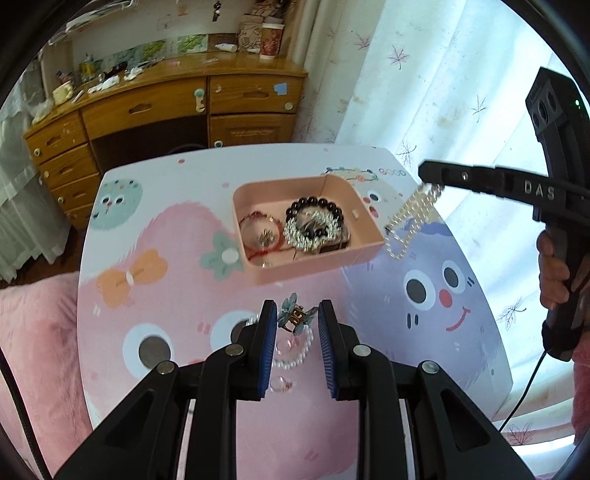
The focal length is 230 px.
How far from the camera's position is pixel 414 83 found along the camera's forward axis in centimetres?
37.7

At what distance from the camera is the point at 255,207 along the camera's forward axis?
32.5cm

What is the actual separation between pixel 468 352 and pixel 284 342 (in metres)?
0.305

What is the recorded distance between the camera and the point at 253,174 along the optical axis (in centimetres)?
36.7

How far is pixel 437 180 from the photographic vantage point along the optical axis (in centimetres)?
13.6

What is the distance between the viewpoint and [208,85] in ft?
1.867

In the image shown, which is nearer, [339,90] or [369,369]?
[369,369]

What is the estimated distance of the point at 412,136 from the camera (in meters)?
0.433

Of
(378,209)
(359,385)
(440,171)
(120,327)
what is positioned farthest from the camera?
(378,209)

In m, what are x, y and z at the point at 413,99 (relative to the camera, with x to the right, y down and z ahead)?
(0.283, -0.359, 0.394)

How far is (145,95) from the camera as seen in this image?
49.5cm

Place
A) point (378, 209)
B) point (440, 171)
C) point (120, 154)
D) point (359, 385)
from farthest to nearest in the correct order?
point (120, 154)
point (378, 209)
point (440, 171)
point (359, 385)

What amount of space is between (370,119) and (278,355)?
561mm

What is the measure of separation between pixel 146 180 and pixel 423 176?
39.9 centimetres

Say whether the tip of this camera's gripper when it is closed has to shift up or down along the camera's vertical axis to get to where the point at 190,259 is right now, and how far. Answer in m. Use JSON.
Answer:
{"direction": "up", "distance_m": 0.024}

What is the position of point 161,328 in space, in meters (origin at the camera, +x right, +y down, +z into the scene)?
(-0.150, 0.088, 0.214)

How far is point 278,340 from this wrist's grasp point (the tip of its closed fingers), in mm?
125

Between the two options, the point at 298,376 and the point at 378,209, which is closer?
the point at 298,376

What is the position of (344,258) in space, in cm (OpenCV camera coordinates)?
(6.3, 0.9, 27.6)

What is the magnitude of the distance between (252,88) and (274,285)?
27.85 inches

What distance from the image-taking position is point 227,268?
0.271 metres

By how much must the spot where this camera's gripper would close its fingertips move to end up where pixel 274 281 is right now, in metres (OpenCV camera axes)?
(-0.022, 0.002, 0.138)

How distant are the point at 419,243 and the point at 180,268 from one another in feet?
1.243

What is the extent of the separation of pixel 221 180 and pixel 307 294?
22.9 cm

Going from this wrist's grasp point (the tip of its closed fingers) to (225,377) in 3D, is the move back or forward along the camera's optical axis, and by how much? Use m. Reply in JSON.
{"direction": "back", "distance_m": 0.068}

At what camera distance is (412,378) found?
6.5 centimetres
